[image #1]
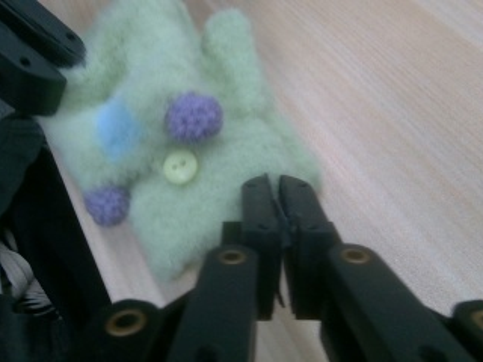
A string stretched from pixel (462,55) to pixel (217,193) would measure 0.130 m.
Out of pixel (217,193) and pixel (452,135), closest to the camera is pixel (217,193).
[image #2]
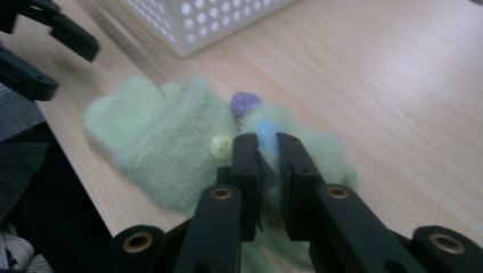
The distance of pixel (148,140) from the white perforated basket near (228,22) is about 0.172 m.
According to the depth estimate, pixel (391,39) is 0.284 m from the camera.
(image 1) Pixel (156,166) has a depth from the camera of 0.127 m.
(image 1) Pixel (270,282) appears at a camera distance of 0.075 m.
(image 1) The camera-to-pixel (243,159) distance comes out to 0.099 m.
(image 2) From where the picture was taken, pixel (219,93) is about 0.239 m away.
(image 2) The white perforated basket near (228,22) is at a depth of 0.265 m.
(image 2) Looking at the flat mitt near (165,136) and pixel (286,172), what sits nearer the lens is pixel (286,172).
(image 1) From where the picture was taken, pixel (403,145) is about 0.134 m away.
